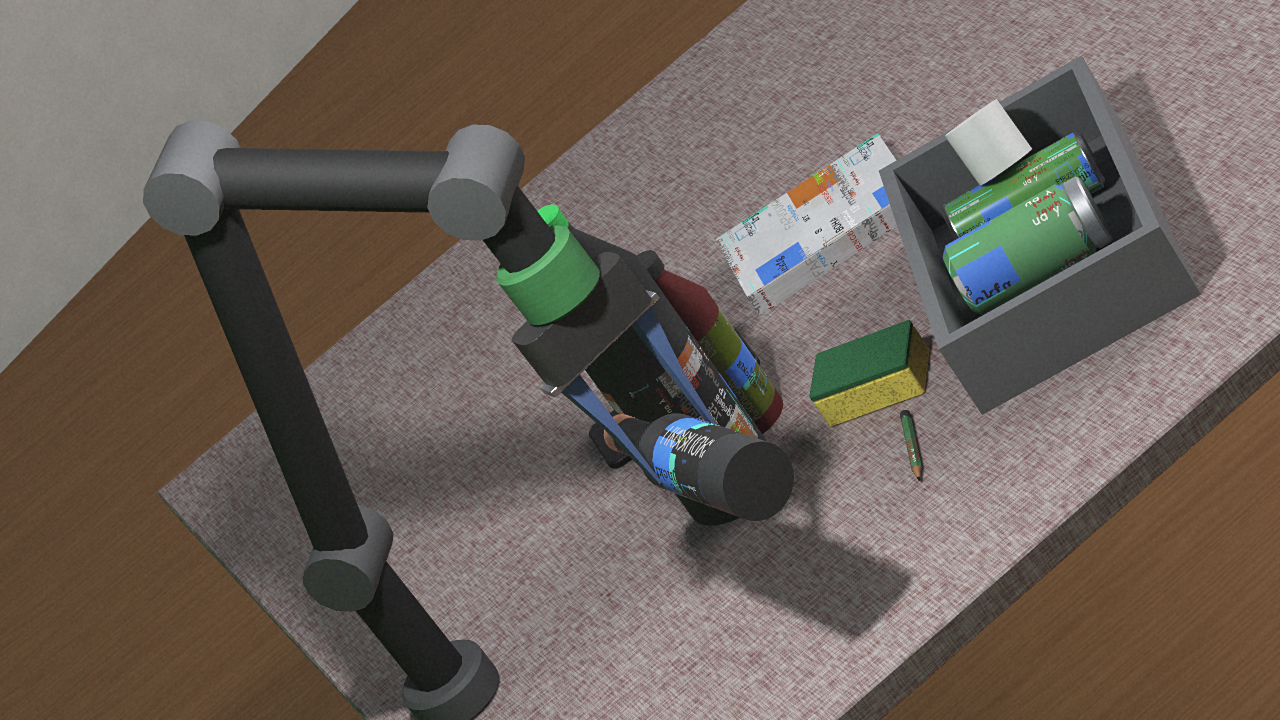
Given the point at (1101,603) and the book at (811,227), return the one closer to the camera. -> The book at (811,227)
What is the depth value of the pencil at (911,443)? Roughly is fine. -> About 3.1 metres
Estimate the distance between the camera and the bottle at (711,464). Roughly is fine. -> About 2.8 metres
Which is nearer in depth, the point at (338,703) or the jar at (1026,245)? -> The jar at (1026,245)
Camera distance of the point at (259,384)? Roughly is fine. -> About 2.9 metres
distance the jar at (1026,245) and the book at (811,227)
Roughly is fine. -> About 0.3 metres
Is the point at (655,516) nearer than 1 metre to the camera or not? Write 1 for yes and 0 for no. -> 0
